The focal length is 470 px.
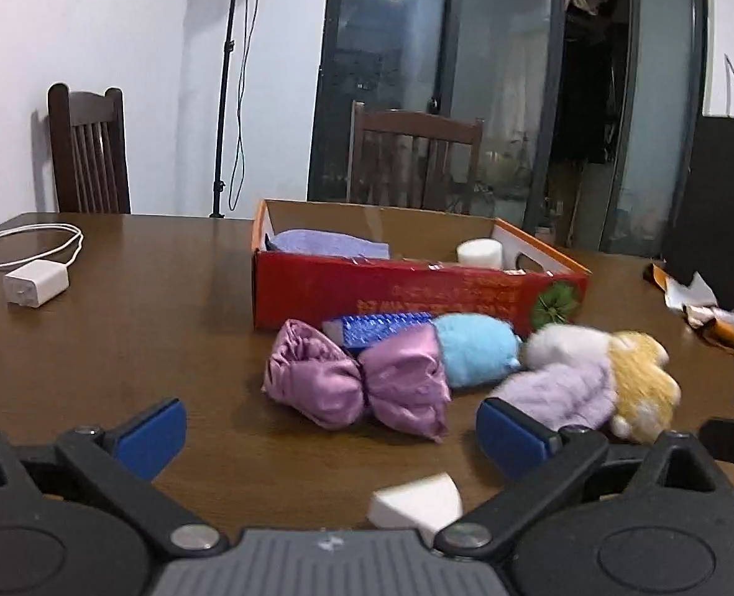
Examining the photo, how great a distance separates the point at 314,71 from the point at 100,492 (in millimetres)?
2039

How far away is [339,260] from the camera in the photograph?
0.378 m

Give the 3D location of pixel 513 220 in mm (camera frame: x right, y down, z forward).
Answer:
(787, -411, 2386)

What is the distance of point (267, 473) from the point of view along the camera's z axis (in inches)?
9.47

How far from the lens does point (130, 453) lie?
103 mm

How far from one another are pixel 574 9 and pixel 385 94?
1.763m

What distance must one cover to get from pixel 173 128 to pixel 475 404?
1.852 meters

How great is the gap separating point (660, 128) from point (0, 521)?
3.005m

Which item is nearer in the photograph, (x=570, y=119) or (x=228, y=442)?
(x=228, y=442)

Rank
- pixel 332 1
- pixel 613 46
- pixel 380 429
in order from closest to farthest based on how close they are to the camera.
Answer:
pixel 380 429, pixel 332 1, pixel 613 46

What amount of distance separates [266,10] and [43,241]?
162.0 cm

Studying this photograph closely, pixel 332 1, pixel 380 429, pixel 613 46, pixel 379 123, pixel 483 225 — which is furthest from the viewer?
pixel 613 46

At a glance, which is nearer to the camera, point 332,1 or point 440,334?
point 440,334

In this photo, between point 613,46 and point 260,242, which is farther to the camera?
point 613,46

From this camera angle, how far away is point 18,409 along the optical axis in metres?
0.236

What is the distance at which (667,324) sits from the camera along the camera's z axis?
537mm

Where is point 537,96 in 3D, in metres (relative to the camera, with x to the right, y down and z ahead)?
(0.893, -1.024, 2.111)

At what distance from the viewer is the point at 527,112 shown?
2.145 metres

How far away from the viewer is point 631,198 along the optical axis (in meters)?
2.385

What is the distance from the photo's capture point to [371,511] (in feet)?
0.695

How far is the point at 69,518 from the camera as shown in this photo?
2.15 inches

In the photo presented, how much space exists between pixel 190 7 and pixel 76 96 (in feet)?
4.022

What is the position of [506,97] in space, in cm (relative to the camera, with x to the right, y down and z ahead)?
(71.2, -99.6, 210.3)
